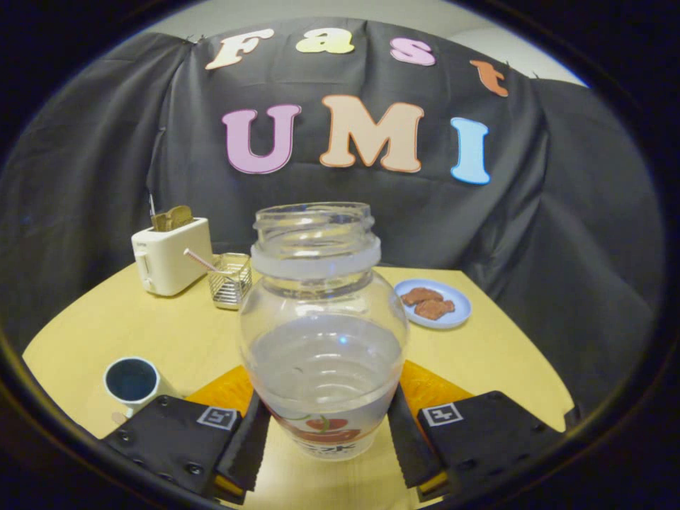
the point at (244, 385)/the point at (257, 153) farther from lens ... the point at (257, 153)
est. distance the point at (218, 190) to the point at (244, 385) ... 889 millimeters
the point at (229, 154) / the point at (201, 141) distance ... 167 millimeters
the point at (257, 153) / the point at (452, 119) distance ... 730 millimeters
